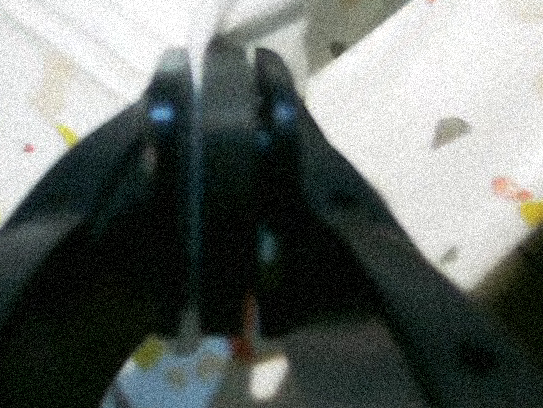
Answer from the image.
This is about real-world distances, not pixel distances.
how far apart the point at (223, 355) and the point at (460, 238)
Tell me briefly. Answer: Approximately 6.8 cm.
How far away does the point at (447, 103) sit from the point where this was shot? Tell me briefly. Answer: Depth: 16.5 cm.
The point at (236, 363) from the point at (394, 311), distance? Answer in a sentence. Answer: It comes to 11.7 cm.
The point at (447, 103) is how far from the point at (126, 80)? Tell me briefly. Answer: About 8.2 cm, straight-line.
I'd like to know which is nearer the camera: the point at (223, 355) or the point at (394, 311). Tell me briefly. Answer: The point at (394, 311), it seems.
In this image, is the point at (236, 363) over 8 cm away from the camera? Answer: Yes.
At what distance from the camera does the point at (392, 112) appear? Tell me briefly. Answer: Maybe 16.9 cm.
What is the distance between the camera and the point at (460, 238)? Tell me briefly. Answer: Close to 16.4 cm.
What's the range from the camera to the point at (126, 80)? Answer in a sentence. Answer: It's about 17.6 cm away.
